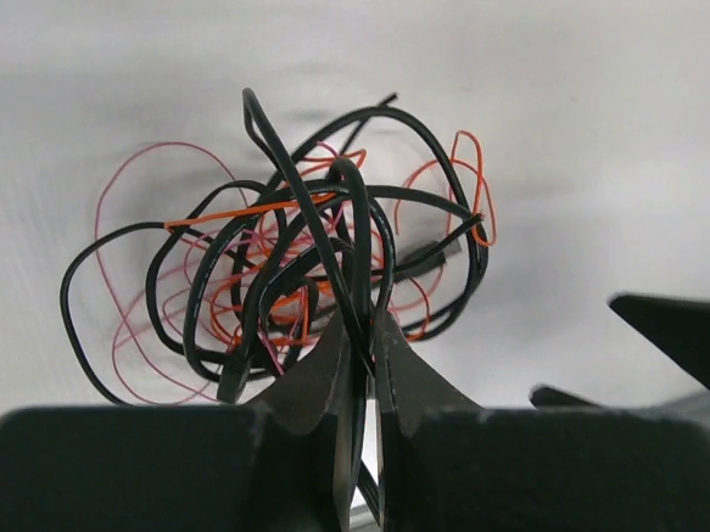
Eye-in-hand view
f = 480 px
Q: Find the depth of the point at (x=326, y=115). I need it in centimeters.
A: Estimated at 27.3 cm.
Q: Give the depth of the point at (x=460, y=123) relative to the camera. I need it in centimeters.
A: It's roughly 30.2 cm from the lens.
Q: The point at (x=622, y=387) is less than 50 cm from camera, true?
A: yes
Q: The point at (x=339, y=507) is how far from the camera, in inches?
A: 2.8 in.
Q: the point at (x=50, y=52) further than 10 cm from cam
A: yes
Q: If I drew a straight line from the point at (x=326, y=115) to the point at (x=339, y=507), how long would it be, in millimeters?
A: That's roughly 237 mm.
